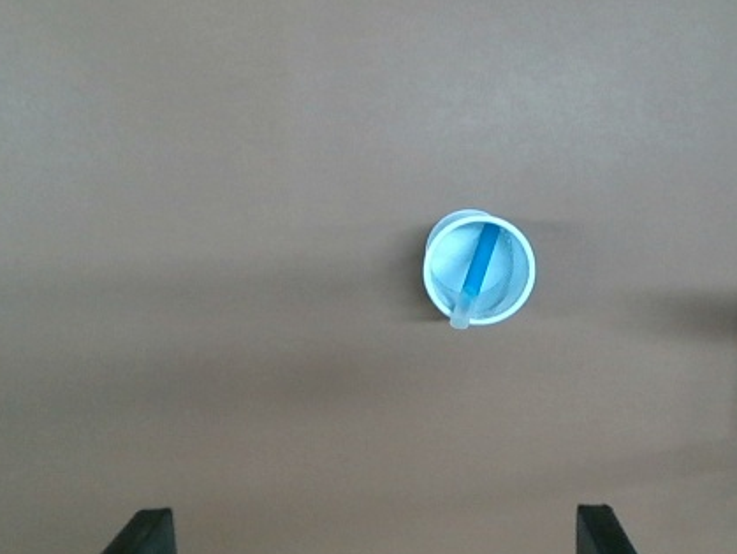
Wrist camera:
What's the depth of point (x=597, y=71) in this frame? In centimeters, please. 60.2 cm
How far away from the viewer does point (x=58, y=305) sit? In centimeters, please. 67.4 cm
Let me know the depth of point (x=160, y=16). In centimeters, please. 62.5 cm
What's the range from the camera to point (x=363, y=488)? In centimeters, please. 68.0 cm
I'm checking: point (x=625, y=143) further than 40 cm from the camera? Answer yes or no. Yes
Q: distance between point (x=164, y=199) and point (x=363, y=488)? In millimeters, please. 339 mm
